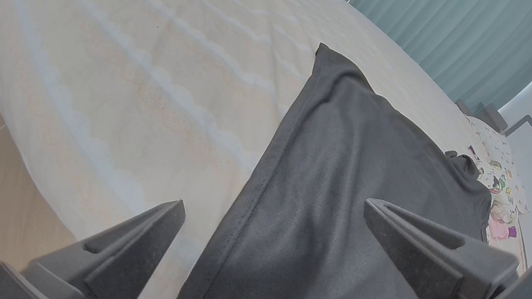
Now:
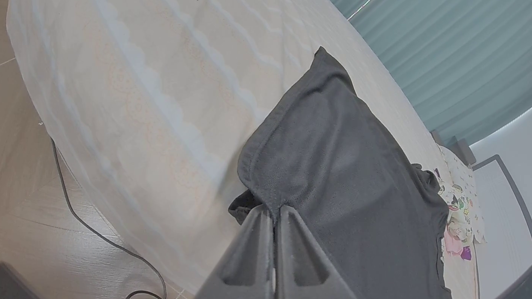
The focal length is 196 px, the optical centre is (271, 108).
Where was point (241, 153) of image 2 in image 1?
[224, 228]
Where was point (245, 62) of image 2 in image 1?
[223, 92]
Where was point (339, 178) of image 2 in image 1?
[363, 220]
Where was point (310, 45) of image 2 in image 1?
[308, 43]
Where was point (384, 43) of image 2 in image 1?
[391, 19]
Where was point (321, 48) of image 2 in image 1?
[322, 45]
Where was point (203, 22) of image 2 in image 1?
[165, 54]
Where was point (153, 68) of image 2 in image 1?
[102, 137]
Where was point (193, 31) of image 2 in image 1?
[151, 71]
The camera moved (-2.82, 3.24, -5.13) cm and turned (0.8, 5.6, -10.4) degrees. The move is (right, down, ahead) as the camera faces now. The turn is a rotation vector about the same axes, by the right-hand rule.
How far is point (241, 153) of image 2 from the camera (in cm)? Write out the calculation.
Match in image 1: (224, 228)
Lens distortion: too large to triangulate
Depth by eye ≈ 15.6 cm
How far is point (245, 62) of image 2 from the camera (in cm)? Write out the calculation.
Match in image 1: (223, 92)
Lens distortion: small
With the camera's turn undone = (223, 92) rotated by (-0.8, -5.6, 10.4) degrees = (206, 84)
Shift in x = 206 - 245 = -39 px
Pixels from centre = 206 - 271 = -65 px
Depth = (focal length × move right - pixels from centre × move ahead) / shift = (196 × (-2.82) - (-65) × (-5.13)) / (-39) = (-552.72 - 333.45) / (-39) = -886.17 / (-39) = 22.7 cm
